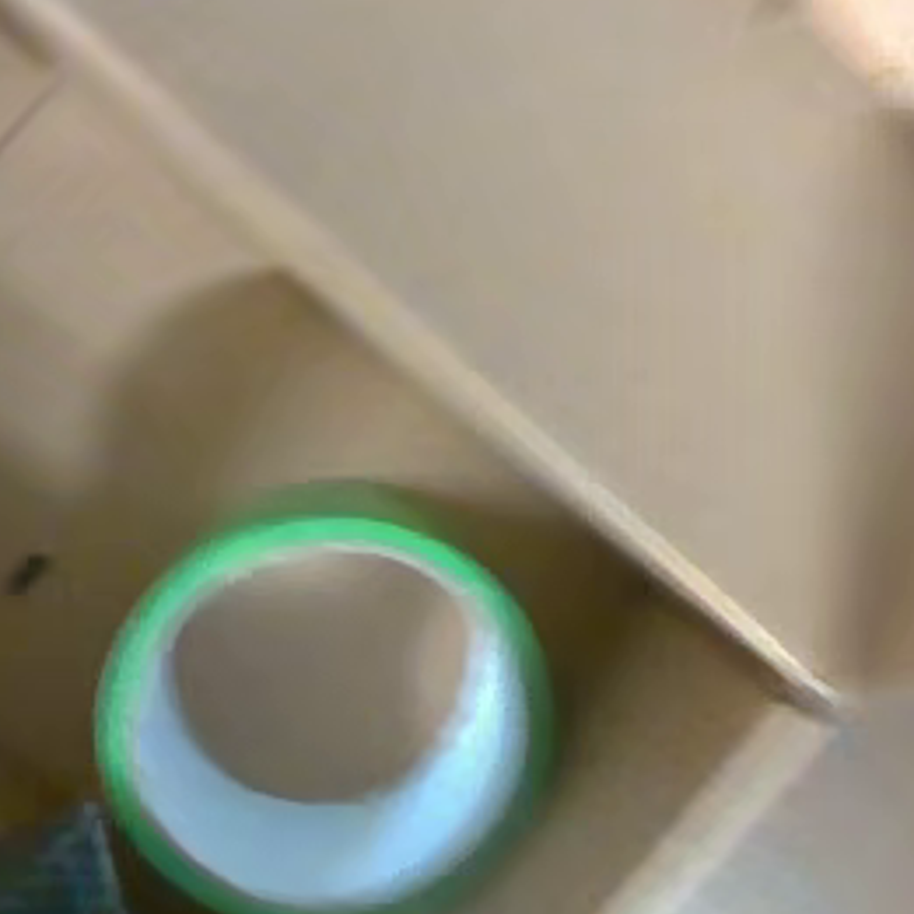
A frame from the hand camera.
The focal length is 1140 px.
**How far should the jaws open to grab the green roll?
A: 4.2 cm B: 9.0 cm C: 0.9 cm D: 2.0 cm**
B

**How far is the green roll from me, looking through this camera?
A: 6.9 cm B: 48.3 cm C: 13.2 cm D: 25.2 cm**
D

